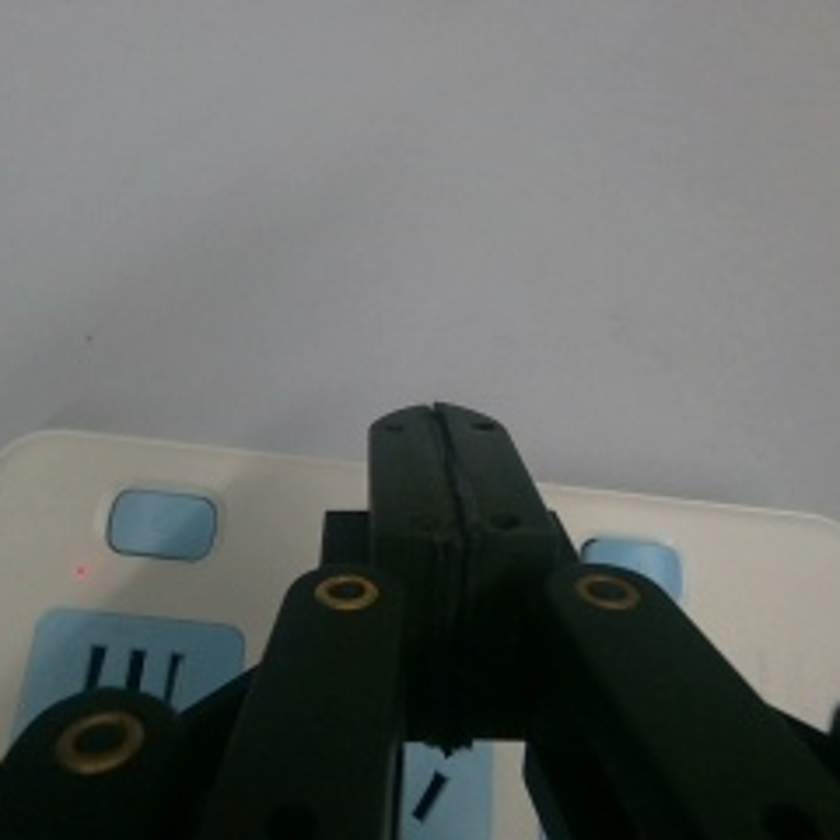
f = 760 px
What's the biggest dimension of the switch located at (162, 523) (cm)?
1.9
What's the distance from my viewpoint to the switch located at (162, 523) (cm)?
13.8
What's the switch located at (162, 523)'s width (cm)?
1.2
